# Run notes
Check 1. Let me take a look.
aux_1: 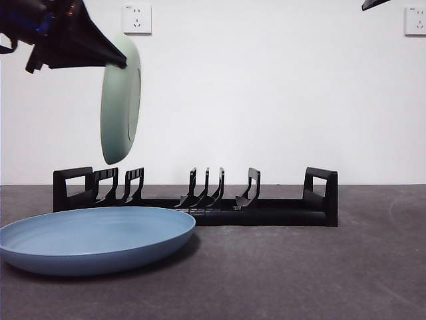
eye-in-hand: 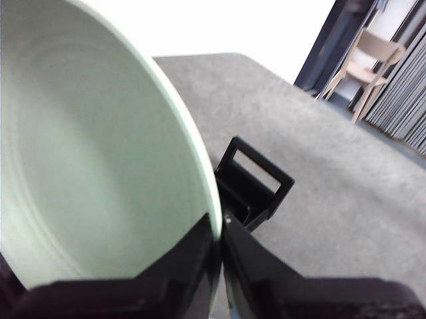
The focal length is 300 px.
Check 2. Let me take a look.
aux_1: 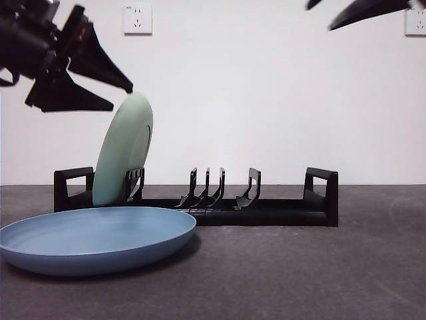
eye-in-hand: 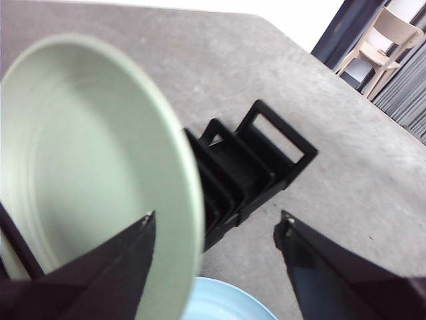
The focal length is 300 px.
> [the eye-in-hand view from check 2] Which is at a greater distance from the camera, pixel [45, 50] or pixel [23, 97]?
Pixel [23, 97].
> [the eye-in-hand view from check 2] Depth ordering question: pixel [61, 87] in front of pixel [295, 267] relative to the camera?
Nope.
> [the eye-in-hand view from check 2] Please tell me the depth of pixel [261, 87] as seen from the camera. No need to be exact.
About 652 millimeters.
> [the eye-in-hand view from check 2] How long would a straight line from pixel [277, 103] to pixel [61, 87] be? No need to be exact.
About 494 millimeters.
